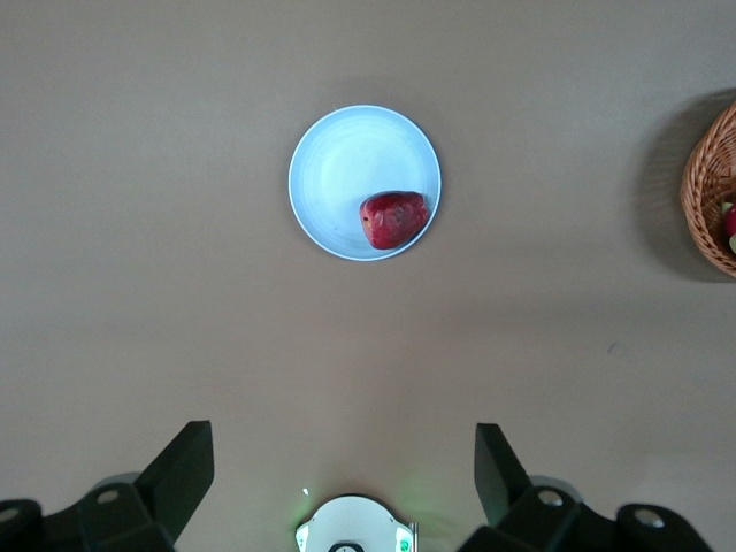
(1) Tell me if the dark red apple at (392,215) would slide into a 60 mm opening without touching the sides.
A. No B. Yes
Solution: A.
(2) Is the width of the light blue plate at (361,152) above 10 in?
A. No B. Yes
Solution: A.
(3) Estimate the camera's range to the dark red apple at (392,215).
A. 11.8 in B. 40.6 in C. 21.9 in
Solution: C.
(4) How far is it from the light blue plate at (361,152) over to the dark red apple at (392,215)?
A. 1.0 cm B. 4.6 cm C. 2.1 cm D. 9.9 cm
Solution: D.
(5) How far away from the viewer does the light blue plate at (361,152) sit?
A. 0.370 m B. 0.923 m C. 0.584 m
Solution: C.
